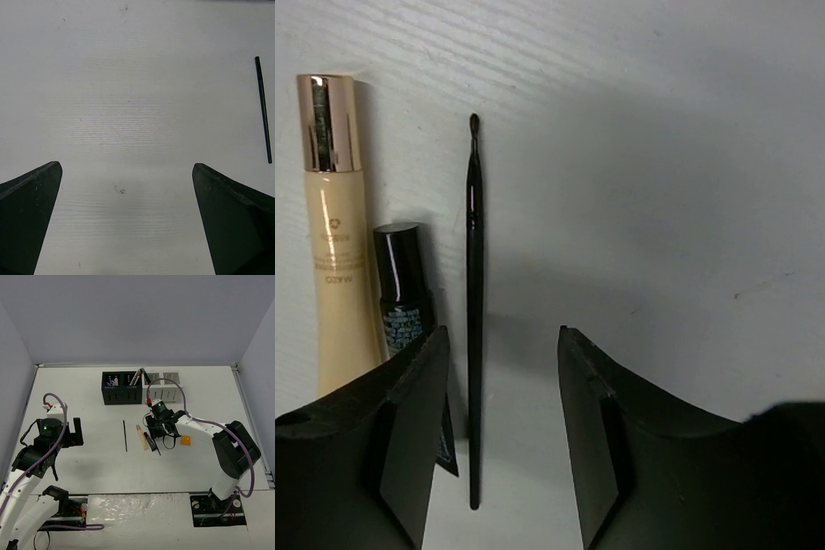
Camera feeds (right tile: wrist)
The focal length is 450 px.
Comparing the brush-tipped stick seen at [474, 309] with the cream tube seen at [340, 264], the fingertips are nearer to the brush-tipped stick.
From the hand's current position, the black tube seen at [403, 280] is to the left.
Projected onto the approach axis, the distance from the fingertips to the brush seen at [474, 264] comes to 2.5 centimeters.
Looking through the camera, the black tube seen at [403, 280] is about 15.2 centimeters away.
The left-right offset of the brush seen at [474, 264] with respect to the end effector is 1.0 centimeters to the left.
